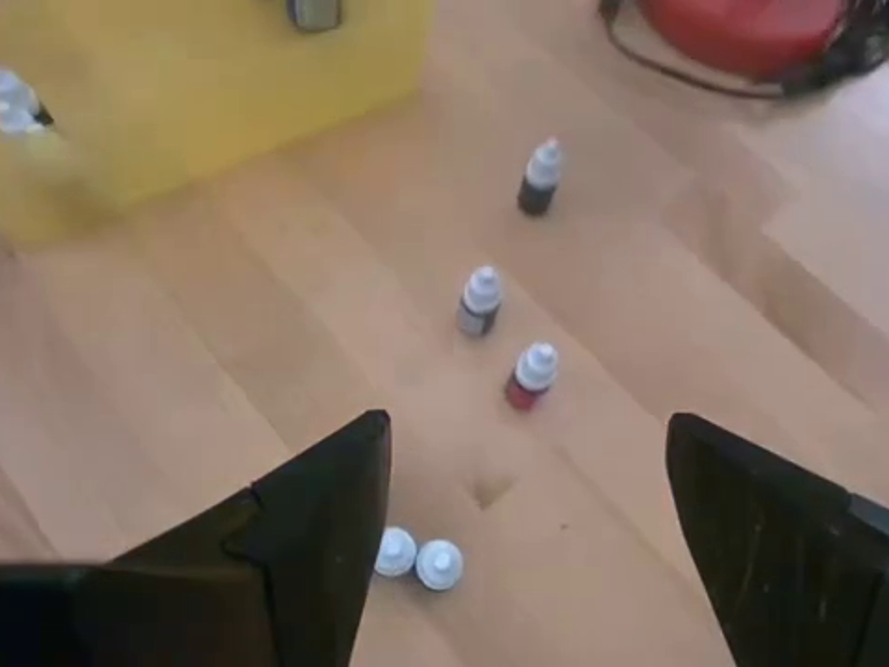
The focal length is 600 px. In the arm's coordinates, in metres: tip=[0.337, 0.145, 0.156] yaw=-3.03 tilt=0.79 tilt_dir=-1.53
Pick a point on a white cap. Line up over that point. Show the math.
White cap: at (439, 556)
Going straight down, the gripper lands at: (477, 533)
Error right in the image: about -0.017 m
Error up in the image: about -0.013 m
Image right, in the arm's axes = (cos(yaw), sin(yaw)) = (cos(-3.03), sin(-3.03)) = (-0.994, -0.111)
Image up, in the arm's axes = (-sin(yaw), cos(yaw)) = (0.111, -0.994)
Move = error right * image right + error up * image up = -0.017 * (-0.994, -0.111) + (-0.013) * (0.111, -0.994) = (0.015, 0.015) m
Goal = tip + move = (0.337, 0.145) + (0.015, 0.015) = (0.352, 0.160) m
Distance to move = sqrt(0.015^2 + 0.015^2) = 0.021 m
Lined up before the move (within 0.02 m)? 0.021 >= 0.02, so no
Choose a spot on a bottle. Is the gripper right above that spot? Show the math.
Bottle: at (480, 293)
Going straight down, the gripper lands at: (477, 533)
Error right in the image: about -0.002 m
Error up in the image: about 0.100 m
Image right, in the arm's axes = (cos(yaw), sin(yaw)) = (cos(-3.03), sin(-3.03)) = (-0.994, -0.111)
Image up, in the arm's axes = (-sin(yaw), cos(yaw)) = (0.111, -0.994)
Move = error right * image right + error up * image up = -0.002 * (-0.994, -0.111) + 0.100 * (0.111, -0.994) = (0.013, -0.099) m
Goal = tip + move = (0.337, 0.145) + (0.013, -0.099) = (0.350, 0.046) m
Distance to move = sqrt(0.013^2 + (-0.099)^2) = 0.100 m
Lined up (within 0.02 m)? 0.100 >= 0.02, so no
